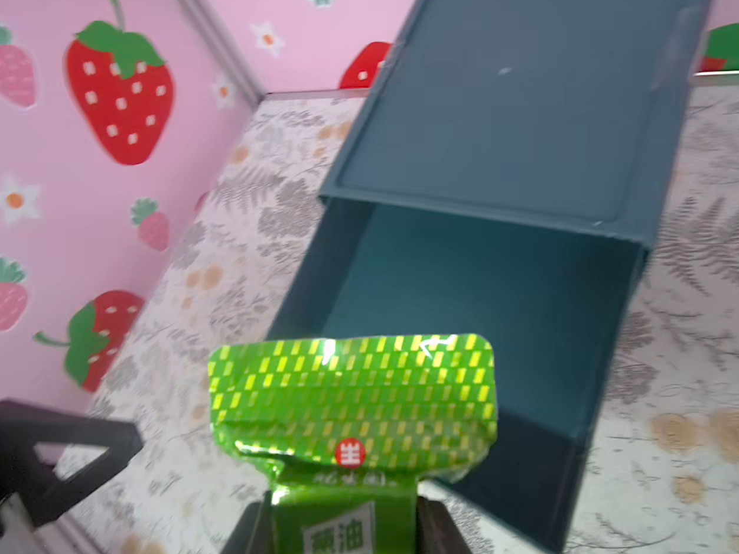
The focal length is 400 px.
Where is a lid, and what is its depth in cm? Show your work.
Pixel: (520, 120)
Edges: (390, 54), (686, 100)
Apparent size = √((686 − 390)² + (100 − 54)²) = 300 px
Real size ≈ 18.3 cm
Depth = focal length × real size / apparent size = 400 × 18.3 / 300 = 24.4 cm
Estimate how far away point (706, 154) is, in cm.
39.5
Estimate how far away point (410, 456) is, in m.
0.085
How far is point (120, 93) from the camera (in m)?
0.623
